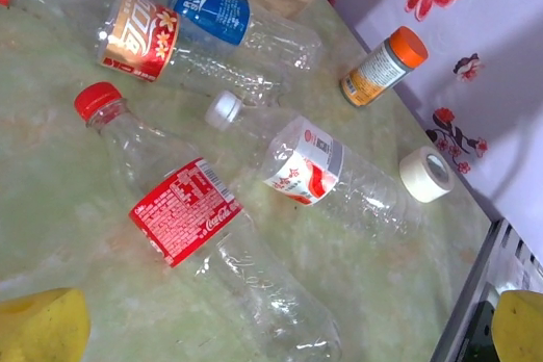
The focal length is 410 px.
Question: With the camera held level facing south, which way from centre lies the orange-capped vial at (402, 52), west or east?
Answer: West.

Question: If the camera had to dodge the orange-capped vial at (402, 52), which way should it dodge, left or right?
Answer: Left.

